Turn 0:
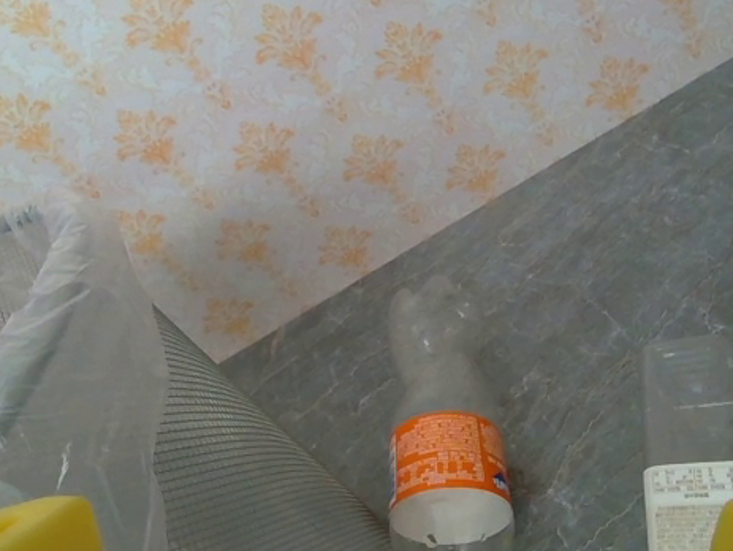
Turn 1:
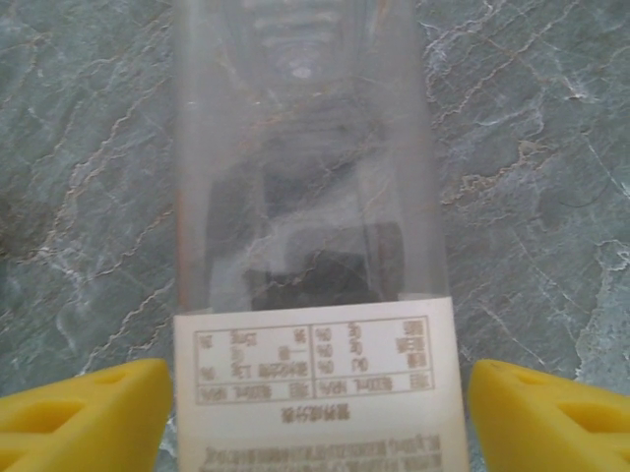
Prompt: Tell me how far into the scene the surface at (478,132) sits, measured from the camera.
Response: 13.3 centimetres or so.

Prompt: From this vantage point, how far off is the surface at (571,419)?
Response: Around 6.6 centimetres.

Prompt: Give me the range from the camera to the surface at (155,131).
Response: Close to 13.5 centimetres.

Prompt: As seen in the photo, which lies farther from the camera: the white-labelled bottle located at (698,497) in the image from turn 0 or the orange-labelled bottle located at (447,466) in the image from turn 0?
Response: The orange-labelled bottle sits farther back.

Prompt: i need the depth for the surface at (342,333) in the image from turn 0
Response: It's about 57.3 centimetres away.

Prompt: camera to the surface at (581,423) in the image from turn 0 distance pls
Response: Depth: 37.7 centimetres.

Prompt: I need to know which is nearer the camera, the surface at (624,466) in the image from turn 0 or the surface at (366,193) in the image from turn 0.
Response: Going with the surface at (624,466) in the image from turn 0.

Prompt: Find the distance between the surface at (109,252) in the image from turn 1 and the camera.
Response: The depth is 12.9 centimetres.

